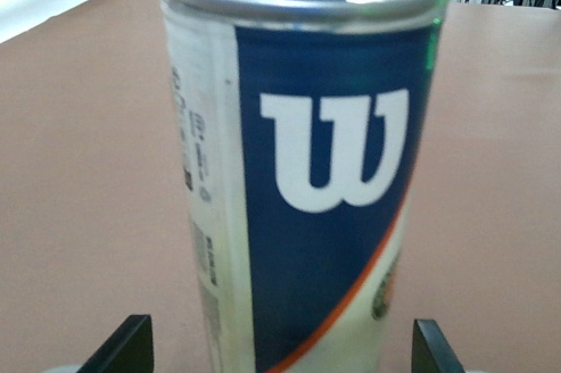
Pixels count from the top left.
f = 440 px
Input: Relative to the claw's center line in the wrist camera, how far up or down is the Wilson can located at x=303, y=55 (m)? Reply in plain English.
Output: Go 0.095 m up.
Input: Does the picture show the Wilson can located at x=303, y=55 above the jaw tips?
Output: Yes.
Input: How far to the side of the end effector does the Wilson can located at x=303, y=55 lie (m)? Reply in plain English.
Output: 0.009 m to the right, more or less.
